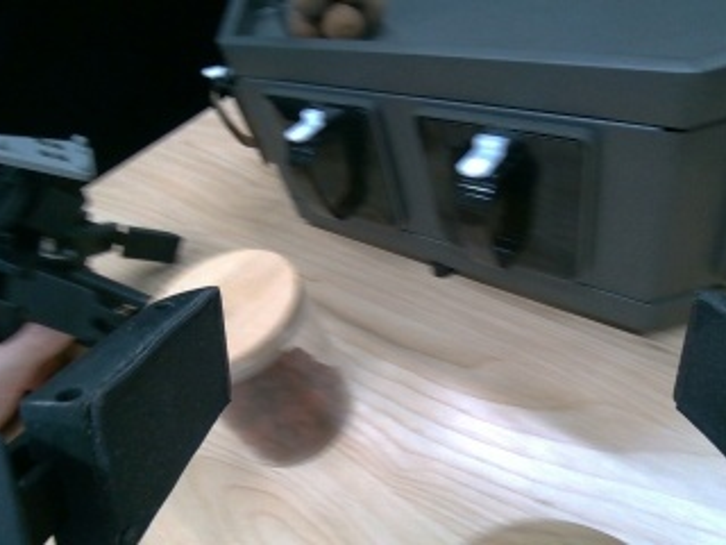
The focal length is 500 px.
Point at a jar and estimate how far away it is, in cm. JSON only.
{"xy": [286, 412], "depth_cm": 21.2}
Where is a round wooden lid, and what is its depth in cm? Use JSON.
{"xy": [252, 275], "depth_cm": 21.2}
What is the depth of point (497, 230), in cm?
22.2
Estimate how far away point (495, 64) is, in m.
0.189
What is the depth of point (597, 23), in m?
0.237
